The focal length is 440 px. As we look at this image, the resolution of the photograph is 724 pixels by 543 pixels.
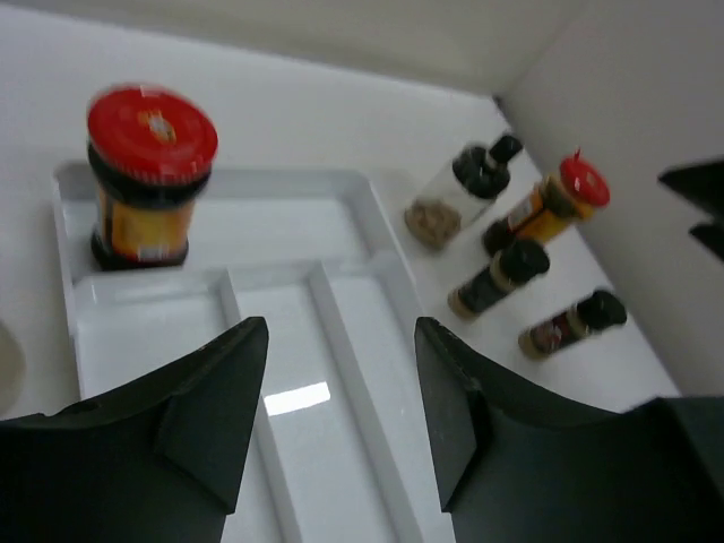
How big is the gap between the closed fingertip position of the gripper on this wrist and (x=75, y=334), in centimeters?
19.2

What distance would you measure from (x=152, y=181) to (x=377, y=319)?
237 mm

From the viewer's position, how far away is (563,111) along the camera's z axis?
735 mm

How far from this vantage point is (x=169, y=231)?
0.916ft

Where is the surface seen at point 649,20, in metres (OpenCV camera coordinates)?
(0.419, -0.363, 0.617)

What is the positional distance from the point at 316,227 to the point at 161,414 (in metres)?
0.370

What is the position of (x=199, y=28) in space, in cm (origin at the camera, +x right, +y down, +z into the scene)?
(-18.2, -29.3, 51.4)

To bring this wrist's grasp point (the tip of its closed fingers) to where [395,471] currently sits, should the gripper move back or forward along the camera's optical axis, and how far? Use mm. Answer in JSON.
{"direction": "forward", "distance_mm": 166}

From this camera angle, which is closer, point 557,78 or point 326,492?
point 326,492

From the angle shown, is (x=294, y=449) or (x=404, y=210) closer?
(x=294, y=449)

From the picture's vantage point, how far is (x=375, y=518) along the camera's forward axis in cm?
31.8

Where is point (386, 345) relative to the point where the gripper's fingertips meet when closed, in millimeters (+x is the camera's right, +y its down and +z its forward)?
(34, 45, 249)

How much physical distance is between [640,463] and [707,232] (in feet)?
1.481

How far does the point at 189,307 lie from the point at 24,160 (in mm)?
174

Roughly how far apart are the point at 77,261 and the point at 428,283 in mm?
318

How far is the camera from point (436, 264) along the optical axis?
1.610ft

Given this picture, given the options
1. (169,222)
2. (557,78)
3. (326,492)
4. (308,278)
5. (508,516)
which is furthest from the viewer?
(557,78)

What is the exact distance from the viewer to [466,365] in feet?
0.318

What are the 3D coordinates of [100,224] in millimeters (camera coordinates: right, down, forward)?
(-162, -34, 280)

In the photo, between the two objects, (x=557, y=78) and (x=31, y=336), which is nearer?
(x=31, y=336)

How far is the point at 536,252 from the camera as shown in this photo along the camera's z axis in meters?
0.398

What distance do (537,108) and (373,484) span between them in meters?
0.708

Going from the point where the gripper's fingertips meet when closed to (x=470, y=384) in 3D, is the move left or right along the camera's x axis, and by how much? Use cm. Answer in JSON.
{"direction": "right", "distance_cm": 2.8}

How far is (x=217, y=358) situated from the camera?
4.04 inches

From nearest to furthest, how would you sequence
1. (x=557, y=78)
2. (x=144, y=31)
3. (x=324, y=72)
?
(x=144, y=31)
(x=324, y=72)
(x=557, y=78)

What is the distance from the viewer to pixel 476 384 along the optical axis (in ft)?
0.285

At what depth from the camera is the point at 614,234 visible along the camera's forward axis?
0.683m
